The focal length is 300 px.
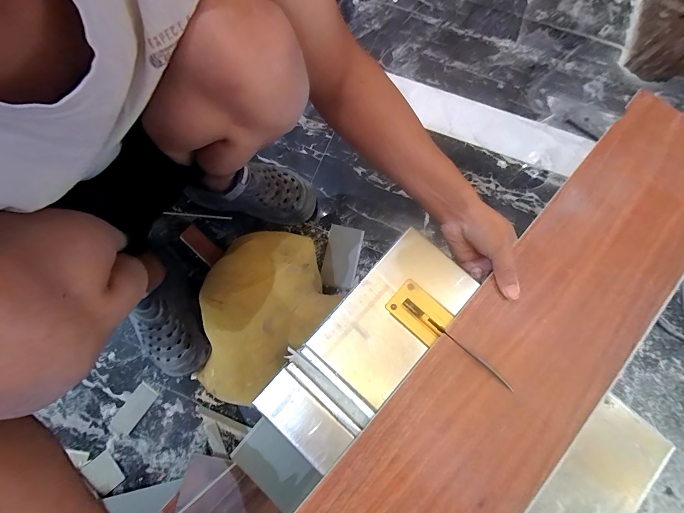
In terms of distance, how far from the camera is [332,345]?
0.369 metres

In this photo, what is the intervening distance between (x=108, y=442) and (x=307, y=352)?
20.48 inches

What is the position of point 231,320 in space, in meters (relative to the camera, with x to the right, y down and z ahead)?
(-0.180, 0.104, 0.488)

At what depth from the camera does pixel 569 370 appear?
0.356 meters

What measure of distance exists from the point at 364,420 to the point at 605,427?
27.8cm

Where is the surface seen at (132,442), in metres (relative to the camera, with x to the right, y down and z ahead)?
(-0.410, 0.364, 0.587)

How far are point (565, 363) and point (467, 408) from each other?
0.130m

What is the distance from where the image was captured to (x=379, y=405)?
1.167ft

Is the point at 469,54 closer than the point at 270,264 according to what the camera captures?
No

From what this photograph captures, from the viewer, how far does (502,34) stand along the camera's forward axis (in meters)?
0.791

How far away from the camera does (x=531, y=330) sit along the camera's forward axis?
0.369m

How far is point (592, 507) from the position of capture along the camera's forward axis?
1.080ft

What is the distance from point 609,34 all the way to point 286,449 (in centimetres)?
127.5

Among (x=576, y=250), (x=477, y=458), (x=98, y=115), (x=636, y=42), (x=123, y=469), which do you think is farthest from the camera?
(x=636, y=42)

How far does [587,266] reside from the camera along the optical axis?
384 millimetres

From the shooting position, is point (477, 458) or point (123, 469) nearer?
point (477, 458)

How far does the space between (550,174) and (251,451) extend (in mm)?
881

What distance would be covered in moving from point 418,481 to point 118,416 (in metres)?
0.591

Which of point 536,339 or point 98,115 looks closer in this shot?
point 98,115

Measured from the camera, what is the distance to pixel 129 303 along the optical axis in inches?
12.31

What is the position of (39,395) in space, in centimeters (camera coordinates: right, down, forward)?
(-22.5, 10.3, 22.3)

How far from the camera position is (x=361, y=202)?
695 millimetres

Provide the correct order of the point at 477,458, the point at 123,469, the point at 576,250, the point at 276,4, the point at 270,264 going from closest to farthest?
the point at 276,4 < the point at 477,458 < the point at 576,250 < the point at 270,264 < the point at 123,469
